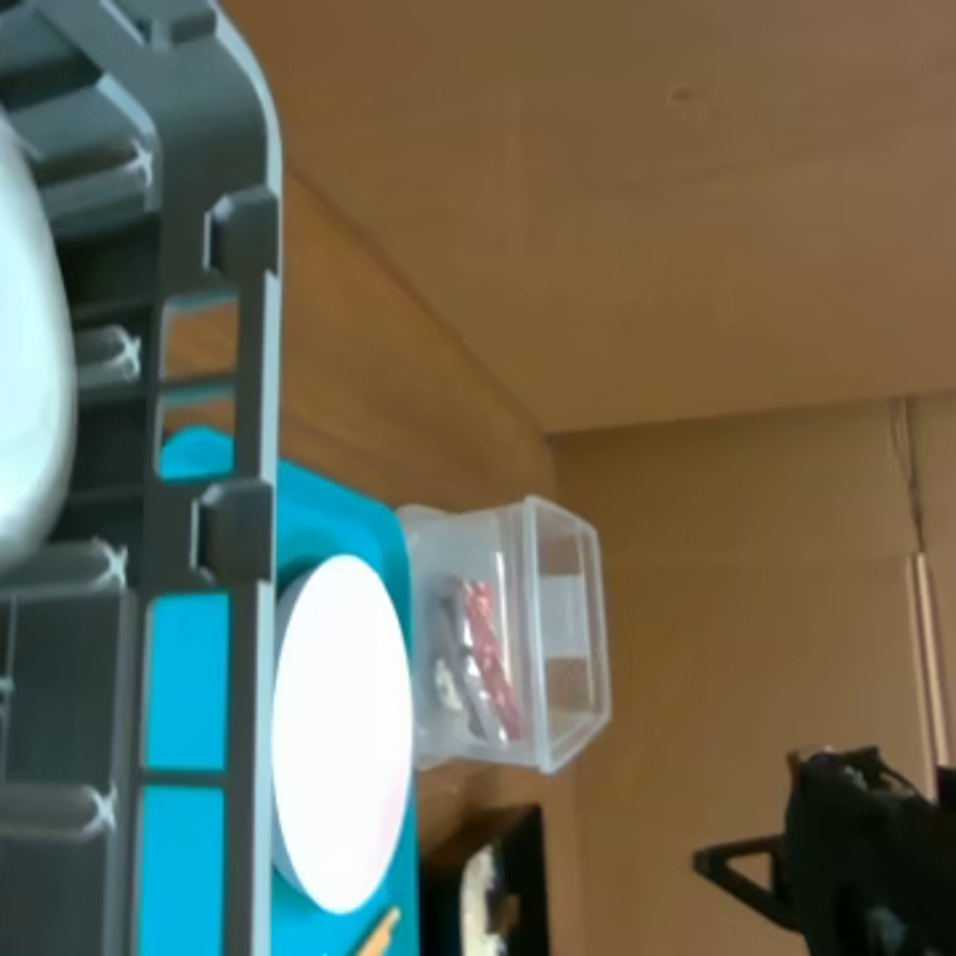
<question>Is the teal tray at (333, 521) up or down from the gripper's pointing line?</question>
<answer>You'd move down.</answer>
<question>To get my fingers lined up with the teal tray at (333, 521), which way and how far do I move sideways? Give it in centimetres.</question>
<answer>Best guess: 2.8 centimetres to the left.</answer>
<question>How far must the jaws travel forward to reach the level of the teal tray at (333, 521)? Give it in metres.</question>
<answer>It's 0.385 metres.</answer>
